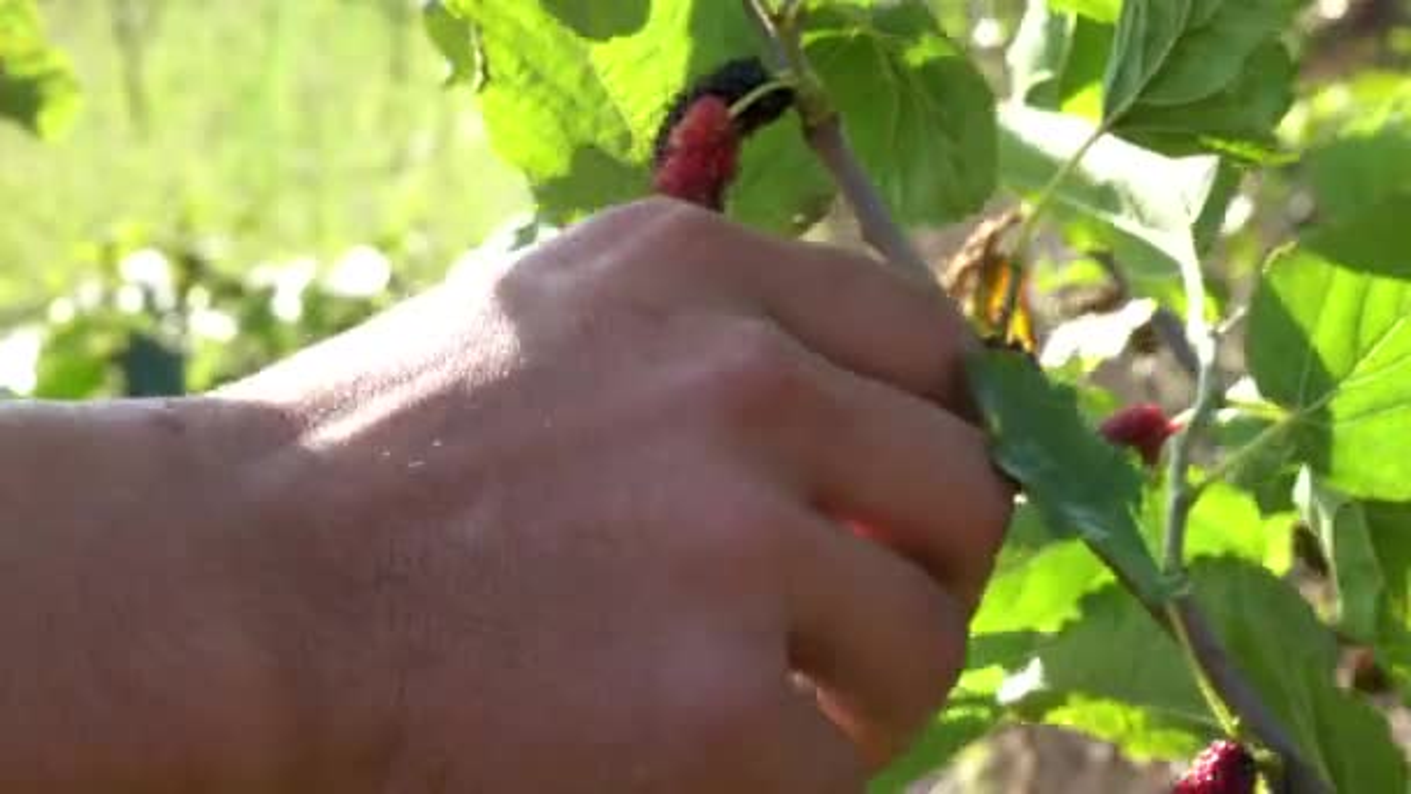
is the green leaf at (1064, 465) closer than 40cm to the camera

No

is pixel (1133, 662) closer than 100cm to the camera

Yes

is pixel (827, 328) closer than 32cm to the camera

No

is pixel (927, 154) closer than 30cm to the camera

No

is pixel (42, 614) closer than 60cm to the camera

Yes

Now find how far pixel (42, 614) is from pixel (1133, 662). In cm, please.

22.5

